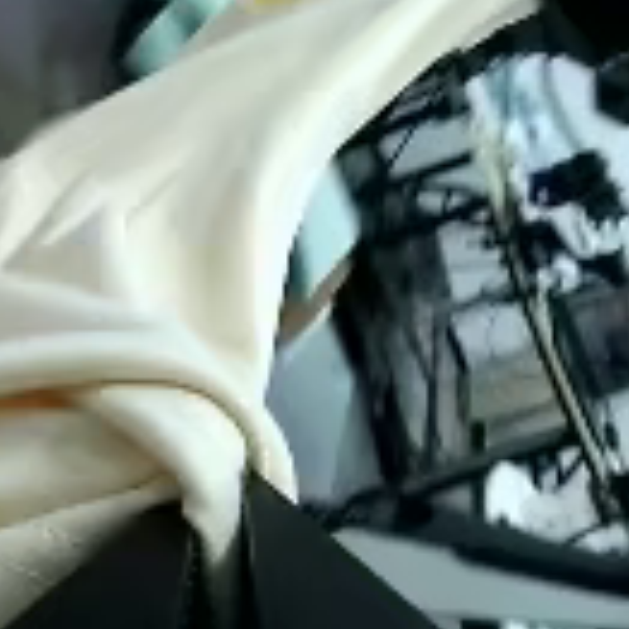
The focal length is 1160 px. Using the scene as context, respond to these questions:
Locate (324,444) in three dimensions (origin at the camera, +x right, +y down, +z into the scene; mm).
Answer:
(10, 137, 1223)

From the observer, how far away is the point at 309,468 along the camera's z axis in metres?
1.166

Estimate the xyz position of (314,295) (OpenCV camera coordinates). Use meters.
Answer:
(0.000, -0.018, 1.097)

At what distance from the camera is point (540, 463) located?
3264mm

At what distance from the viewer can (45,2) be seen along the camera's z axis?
85.0 cm

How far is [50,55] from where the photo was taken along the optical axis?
84.2 centimetres

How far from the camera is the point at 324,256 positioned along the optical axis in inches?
41.93

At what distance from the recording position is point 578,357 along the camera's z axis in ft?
11.502

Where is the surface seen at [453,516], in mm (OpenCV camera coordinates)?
(93, 136, 782)

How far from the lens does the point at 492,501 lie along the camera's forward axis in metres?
1.945

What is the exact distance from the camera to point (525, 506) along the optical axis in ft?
6.892

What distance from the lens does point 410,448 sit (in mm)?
3800
